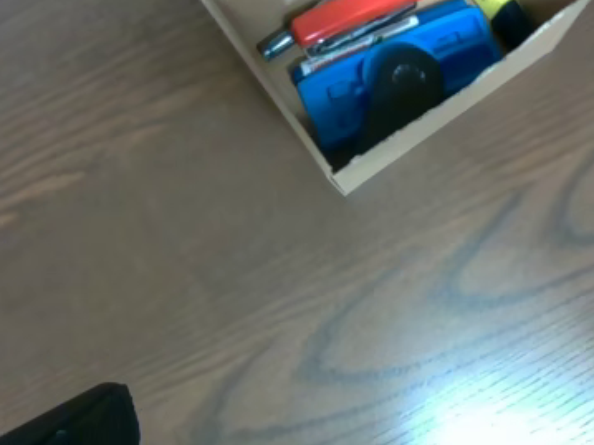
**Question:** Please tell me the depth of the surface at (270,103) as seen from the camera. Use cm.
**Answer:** 41.7 cm.

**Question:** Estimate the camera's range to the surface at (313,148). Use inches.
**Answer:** 12.2 in.

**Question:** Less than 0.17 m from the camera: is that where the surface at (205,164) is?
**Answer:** No.

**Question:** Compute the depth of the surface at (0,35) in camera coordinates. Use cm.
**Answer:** 46.1 cm.

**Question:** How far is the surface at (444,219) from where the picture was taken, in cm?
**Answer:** 38.6 cm.

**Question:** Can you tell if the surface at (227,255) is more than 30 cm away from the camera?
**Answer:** Yes.

